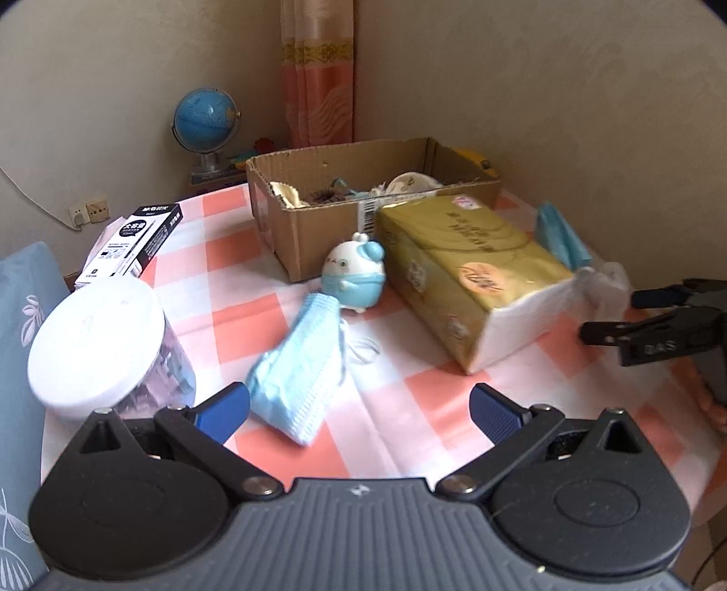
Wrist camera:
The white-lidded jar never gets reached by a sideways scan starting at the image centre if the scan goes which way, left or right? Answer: Right.
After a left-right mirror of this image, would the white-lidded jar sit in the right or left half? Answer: Right.
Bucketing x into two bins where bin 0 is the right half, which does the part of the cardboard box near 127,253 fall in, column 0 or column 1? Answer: Column 1.
